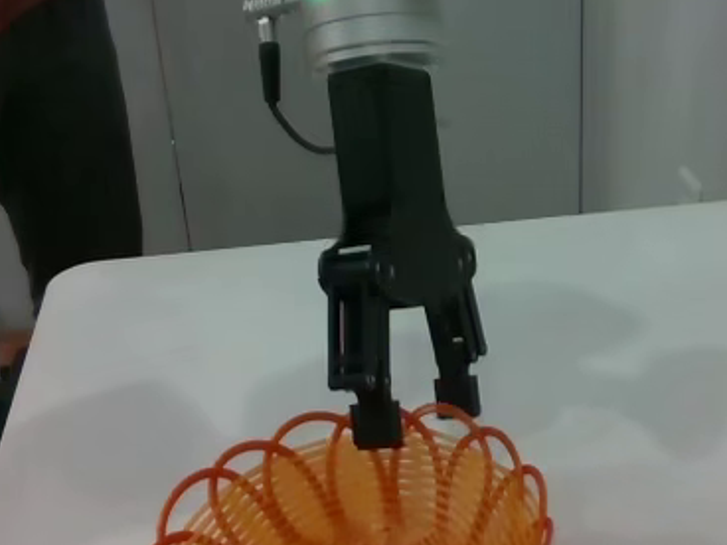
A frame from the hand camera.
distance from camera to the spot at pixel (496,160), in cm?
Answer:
The camera sees the spot at pixel (496,160) at a depth of 209.3 cm.
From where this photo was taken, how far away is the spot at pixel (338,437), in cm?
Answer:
The camera is separated from the spot at pixel (338,437) by 49.5 cm.
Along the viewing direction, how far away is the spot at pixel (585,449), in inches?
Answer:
From the viewpoint of this photo, the spot at pixel (585,449) is 21.6 in away.
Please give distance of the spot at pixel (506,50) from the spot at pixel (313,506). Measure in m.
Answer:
distance from the spot at pixel (506,50) to the spot at pixel (313,506) is roughly 1.606 m
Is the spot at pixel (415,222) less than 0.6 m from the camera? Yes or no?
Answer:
yes
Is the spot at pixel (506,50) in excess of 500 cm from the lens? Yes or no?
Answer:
no
